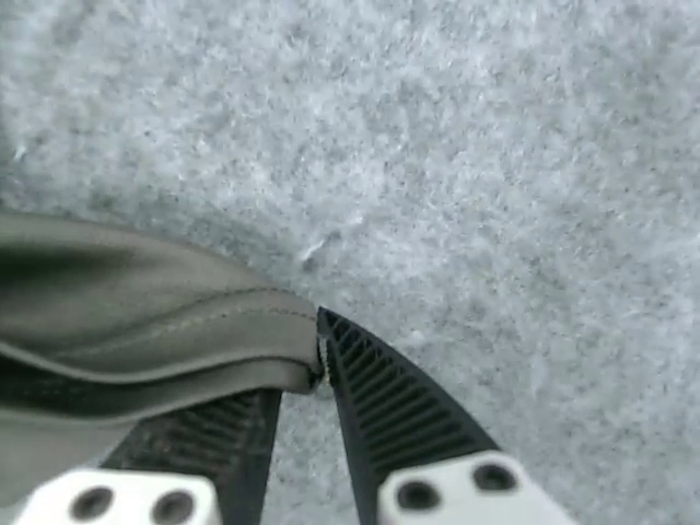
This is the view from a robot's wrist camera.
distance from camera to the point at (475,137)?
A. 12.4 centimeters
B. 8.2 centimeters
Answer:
A. 12.4 centimeters
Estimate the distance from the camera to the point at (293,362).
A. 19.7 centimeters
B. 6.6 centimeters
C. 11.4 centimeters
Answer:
C. 11.4 centimeters
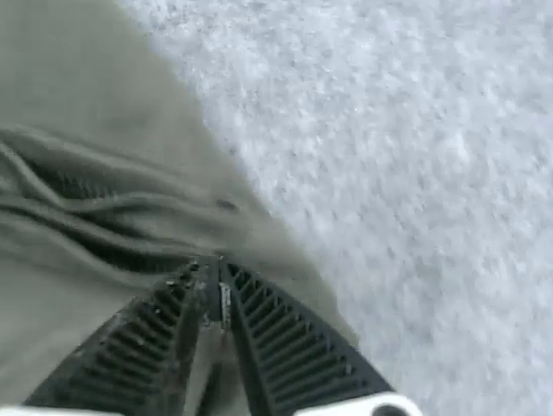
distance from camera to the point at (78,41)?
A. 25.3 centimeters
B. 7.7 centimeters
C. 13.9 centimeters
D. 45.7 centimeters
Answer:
C. 13.9 centimeters
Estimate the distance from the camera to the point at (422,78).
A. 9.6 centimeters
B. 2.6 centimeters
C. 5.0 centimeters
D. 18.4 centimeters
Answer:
D. 18.4 centimeters
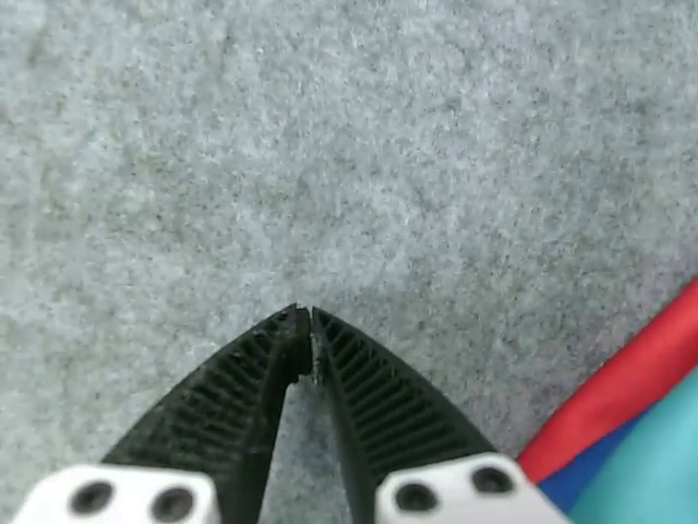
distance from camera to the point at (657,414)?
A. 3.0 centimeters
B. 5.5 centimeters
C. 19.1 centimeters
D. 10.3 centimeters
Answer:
D. 10.3 centimeters
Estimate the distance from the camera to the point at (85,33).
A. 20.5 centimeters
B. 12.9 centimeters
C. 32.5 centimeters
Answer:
B. 12.9 centimeters
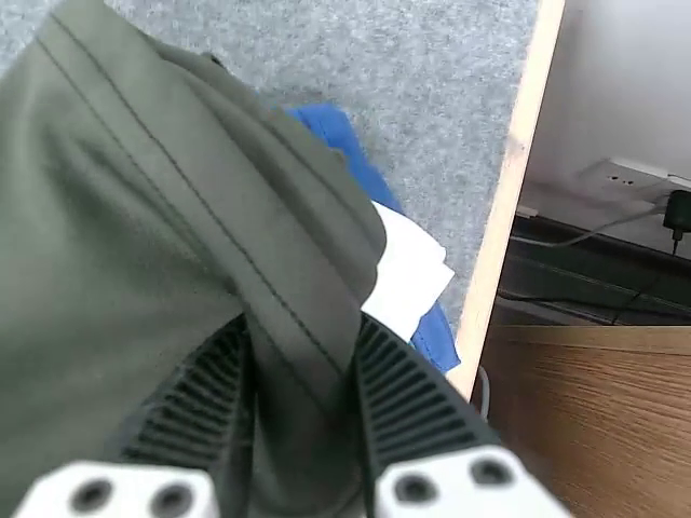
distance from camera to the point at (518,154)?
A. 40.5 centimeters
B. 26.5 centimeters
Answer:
B. 26.5 centimeters
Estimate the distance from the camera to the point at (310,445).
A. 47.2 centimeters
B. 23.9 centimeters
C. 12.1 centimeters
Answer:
C. 12.1 centimeters
